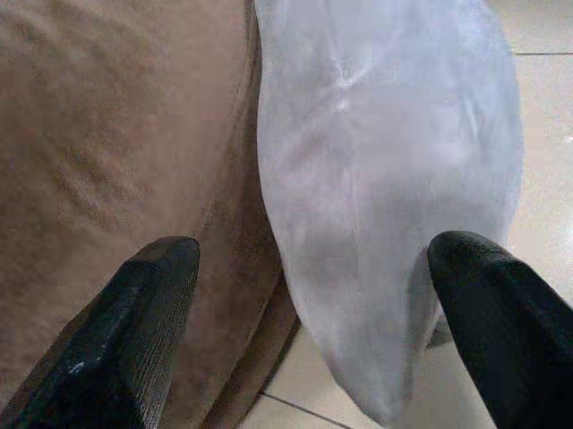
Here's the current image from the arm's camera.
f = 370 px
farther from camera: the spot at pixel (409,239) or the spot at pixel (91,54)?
the spot at pixel (91,54)
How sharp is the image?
The image is rather soft and slightly blurry, with little fine detail.
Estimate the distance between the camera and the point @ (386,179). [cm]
10.6 cm
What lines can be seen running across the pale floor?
Thin dark seams run between the smooth, pale tiles.
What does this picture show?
Two dark gripper fingers reach toward a piece of light grey fabric that hangs beside a brown, soft-looking upholstered surface above a pale tiled floor.
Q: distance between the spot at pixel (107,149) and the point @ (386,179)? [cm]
14.2 cm
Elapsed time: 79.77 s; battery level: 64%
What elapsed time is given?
79.77 s
